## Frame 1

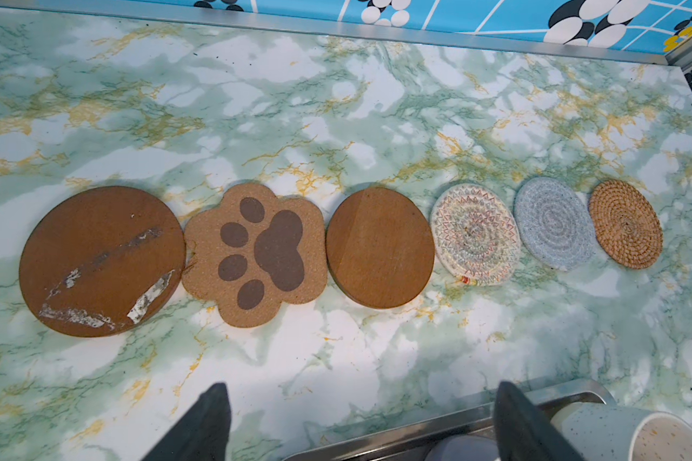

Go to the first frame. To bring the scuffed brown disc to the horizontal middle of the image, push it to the right.
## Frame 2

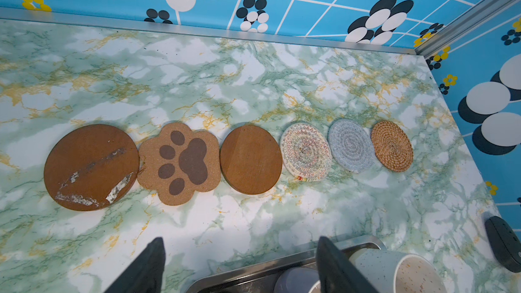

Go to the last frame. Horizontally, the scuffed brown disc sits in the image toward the left.
